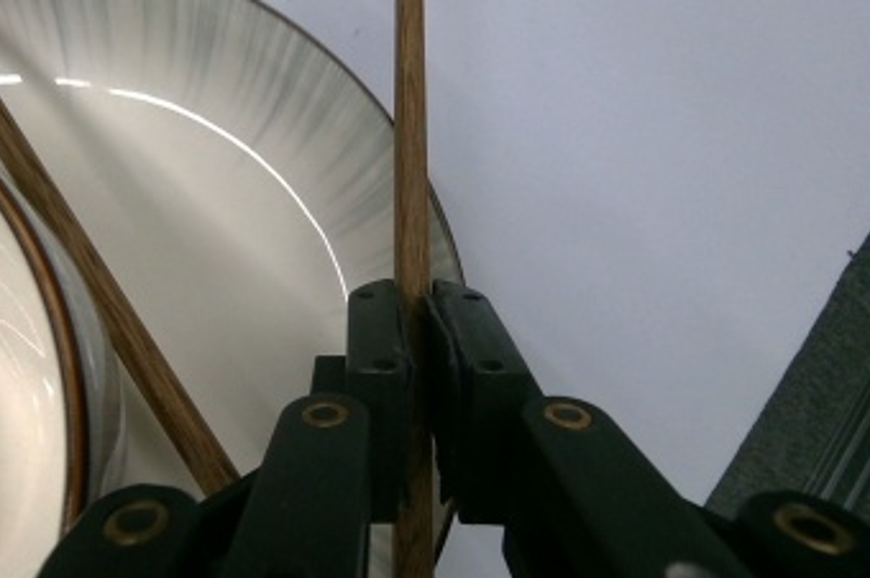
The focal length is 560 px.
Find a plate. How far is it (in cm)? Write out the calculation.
Position in the image: (246, 164)
Opposite edges: (94, 239), (351, 76)
Span in pixels = sqrt((351 - 94)^2 + (239 - 76)^2) = 304 px
True span: about 7.0 cm
Distance = focal length * true span / span in pixels = 560 * 7.0 / 304 = 12.9 cm
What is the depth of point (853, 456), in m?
0.805
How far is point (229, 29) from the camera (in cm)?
12.5
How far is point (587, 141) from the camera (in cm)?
16.2
